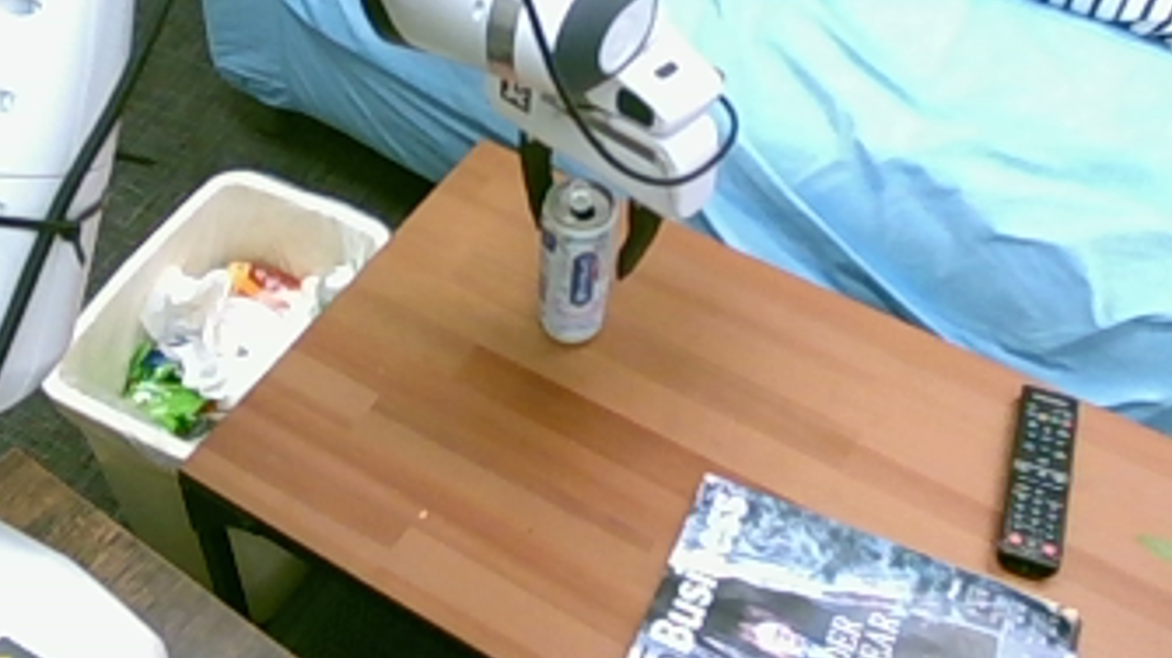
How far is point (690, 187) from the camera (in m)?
0.958
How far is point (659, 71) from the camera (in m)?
0.934
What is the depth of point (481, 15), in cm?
83.8
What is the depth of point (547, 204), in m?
1.108
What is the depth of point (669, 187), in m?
0.963
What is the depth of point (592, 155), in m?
1.013
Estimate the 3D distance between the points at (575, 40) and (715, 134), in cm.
18.2
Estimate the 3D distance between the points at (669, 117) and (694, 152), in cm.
4.0
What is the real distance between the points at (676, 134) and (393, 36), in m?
0.205
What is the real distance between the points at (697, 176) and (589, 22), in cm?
18.8
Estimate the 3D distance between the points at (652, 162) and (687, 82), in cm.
6.5
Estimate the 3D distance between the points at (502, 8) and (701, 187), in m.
0.225
